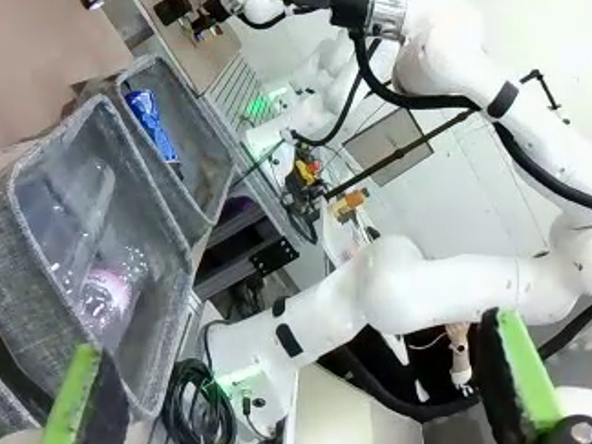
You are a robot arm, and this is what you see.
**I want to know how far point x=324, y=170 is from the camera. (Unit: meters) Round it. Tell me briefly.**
It's 2.4 meters away.

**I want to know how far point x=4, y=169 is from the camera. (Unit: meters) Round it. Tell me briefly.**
It's 0.5 meters away.

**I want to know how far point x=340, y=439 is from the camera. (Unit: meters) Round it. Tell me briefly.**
It's 1.2 meters away.

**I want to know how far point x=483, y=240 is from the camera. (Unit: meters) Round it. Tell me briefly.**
It's 3.4 meters away.

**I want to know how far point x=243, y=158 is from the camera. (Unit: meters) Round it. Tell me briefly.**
It's 2.0 meters away.

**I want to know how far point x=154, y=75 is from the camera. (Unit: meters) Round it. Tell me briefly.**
It's 1.0 meters away.

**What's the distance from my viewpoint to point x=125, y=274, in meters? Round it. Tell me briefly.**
Depth: 0.7 meters.

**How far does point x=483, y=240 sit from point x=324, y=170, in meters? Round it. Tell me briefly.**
About 1.3 meters, straight-line.

